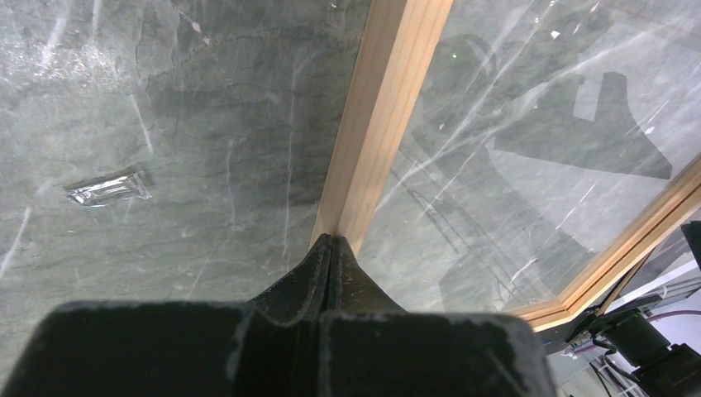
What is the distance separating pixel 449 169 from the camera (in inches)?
6.95

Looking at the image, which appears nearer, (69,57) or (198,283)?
(69,57)

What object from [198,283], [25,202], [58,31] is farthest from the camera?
[198,283]

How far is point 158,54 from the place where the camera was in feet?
0.32

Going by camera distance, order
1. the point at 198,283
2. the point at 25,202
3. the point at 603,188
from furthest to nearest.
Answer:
1. the point at 603,188
2. the point at 198,283
3. the point at 25,202

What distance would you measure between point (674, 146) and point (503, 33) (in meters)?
0.21

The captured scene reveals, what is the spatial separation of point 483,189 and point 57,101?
187 millimetres

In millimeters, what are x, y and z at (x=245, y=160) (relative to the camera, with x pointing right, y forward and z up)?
(-38, 131, 15)

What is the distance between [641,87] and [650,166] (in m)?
0.10

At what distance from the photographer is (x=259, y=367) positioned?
0.131ft

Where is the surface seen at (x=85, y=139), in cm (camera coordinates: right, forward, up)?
(-7.9, 10.6, 1.8)

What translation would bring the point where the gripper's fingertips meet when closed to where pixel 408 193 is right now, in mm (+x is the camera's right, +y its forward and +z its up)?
(35, 27, 21)

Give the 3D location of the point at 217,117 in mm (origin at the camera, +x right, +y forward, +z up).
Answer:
(-43, 116, 27)

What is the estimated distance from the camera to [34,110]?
0.10 metres

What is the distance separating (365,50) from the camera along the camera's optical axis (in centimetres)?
11.5

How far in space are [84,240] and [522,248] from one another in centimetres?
26.9

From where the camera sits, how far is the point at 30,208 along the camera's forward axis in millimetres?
114

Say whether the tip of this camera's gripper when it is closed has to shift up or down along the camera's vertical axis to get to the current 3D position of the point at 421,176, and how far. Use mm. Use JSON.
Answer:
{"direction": "up", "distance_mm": 29}

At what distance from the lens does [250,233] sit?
0.16 meters

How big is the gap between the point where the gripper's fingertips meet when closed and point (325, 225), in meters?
0.009

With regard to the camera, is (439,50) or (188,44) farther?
(439,50)

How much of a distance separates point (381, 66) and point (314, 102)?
1.13 inches

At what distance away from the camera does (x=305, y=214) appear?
16.1 cm

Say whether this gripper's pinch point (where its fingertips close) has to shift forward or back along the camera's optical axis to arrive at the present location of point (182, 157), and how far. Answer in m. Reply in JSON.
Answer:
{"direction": "back", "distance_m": 0.028}

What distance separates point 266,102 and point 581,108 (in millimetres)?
161

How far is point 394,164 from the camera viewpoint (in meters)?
0.16

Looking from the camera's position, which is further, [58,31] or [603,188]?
[603,188]
